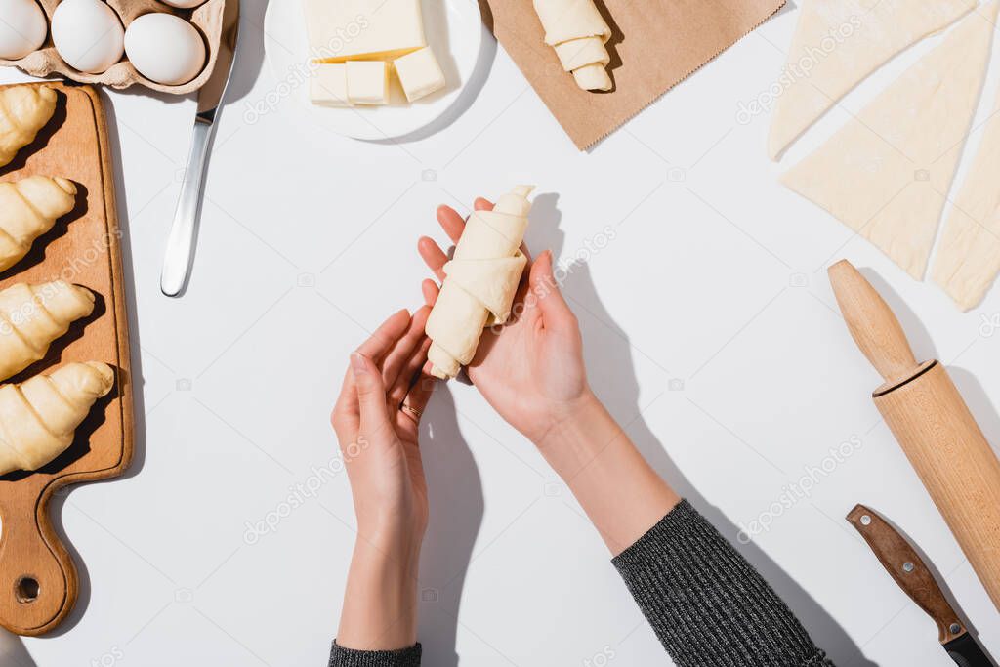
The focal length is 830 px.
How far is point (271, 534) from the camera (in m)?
0.608
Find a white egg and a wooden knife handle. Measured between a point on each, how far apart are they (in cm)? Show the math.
White egg: pixel (165, 48), depth ≈ 54.7 cm
Wooden knife handle: pixel (907, 570), depth ≈ 56.0 cm
Difference across the image ≈ 60.4 cm
Depth difference = 56.0 - 54.7 = 1.3 cm
Distance = sqrt(difference across the image^2 + depth difference^2) = sqrt(60.4^2 + 1.3^2) = 60.4 cm
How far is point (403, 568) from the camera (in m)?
0.573
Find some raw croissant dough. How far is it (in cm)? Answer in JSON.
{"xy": [479, 281], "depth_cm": 53.9}
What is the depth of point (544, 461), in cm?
60.0
